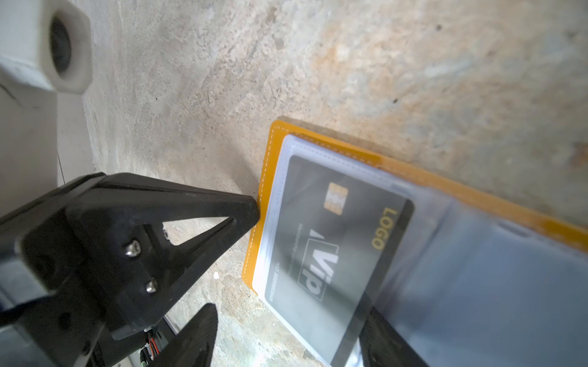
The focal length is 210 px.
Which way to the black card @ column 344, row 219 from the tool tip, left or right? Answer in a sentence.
The black card @ column 344, row 219 lies to the gripper's right.
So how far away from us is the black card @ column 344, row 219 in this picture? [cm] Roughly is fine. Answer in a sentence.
In camera coordinates, the black card @ column 344, row 219 has a depth of 9cm.
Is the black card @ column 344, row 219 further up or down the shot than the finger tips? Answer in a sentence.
The black card @ column 344, row 219 is further up in the shot.
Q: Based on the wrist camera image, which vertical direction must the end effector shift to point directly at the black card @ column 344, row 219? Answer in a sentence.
Going by the hand-eye camera, the hand must shift toward the black card @ column 344, row 219 up.
